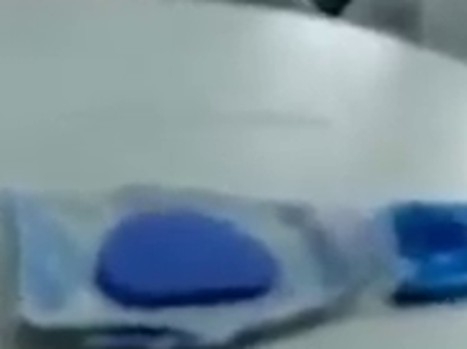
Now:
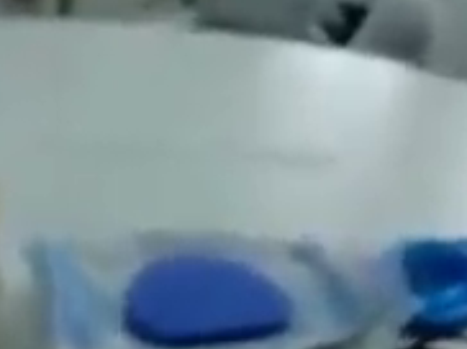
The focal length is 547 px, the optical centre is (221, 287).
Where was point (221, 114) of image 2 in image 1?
[207, 75]
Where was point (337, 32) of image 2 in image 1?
[328, 4]
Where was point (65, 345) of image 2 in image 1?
[30, 302]
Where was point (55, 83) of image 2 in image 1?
[36, 43]
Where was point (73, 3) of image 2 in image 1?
out of view
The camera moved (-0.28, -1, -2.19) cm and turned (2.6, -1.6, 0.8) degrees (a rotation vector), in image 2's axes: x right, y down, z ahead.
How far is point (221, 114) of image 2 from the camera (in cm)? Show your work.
In image 1: (207, 75)
Lens distortion: too large to triangulate
Estimated depth ≈ 65.6 cm
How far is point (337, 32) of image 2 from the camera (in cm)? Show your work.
In image 1: (328, 4)
Lens distortion: too large to triangulate
Estimated depth ≈ 236.0 cm
